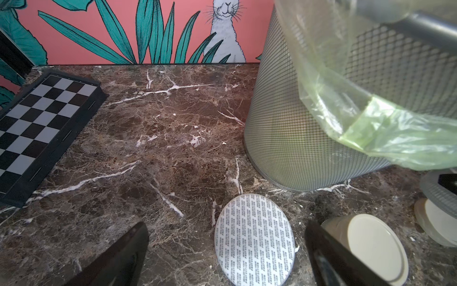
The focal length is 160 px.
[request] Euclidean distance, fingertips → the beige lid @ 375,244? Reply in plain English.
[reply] 24.9 cm from the fingertips.
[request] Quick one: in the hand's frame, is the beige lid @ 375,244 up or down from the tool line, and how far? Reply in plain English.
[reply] Go 12.7 cm down.
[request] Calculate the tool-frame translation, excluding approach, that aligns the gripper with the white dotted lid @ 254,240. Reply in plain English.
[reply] Shift 3.1 cm right and 7.2 cm down.
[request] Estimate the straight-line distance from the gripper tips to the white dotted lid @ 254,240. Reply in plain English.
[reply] Distance is 8.7 cm.
